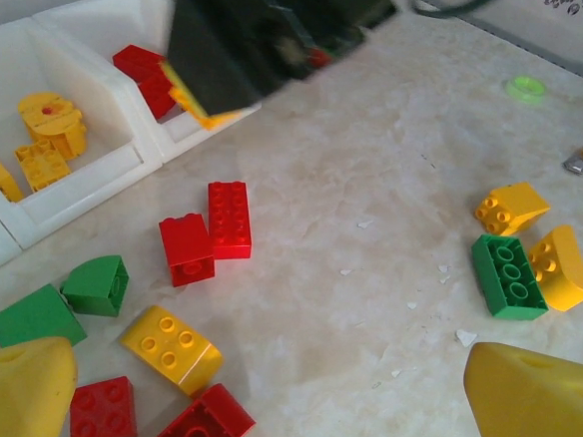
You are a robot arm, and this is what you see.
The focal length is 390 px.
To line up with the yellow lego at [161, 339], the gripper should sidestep left.
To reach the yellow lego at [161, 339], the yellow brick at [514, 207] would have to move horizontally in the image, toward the left.
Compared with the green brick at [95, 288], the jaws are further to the right in the image.
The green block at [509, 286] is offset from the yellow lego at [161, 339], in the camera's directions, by 24.5 centimetres right, 2.5 centimetres up and 4.2 centimetres forward.
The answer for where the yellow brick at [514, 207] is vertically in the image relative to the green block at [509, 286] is up.
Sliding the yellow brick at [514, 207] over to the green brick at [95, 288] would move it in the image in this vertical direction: down.
